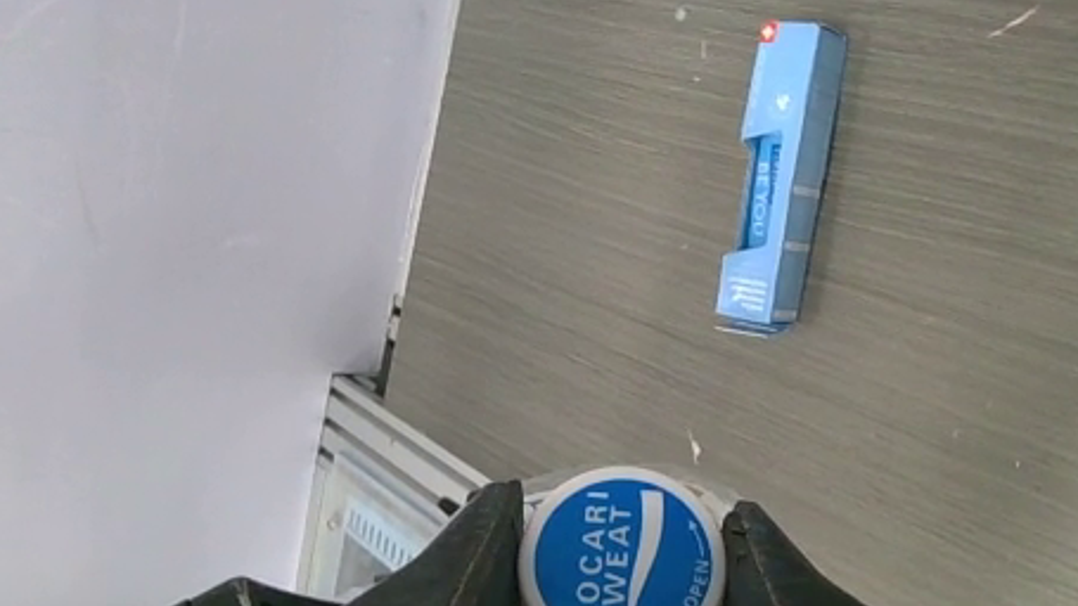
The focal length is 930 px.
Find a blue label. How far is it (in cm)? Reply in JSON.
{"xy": [624, 566], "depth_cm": 13.4}
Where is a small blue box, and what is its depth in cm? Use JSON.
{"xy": [797, 69], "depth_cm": 48.7}
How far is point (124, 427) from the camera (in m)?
0.722
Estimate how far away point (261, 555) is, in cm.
86.5
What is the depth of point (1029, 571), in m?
0.456
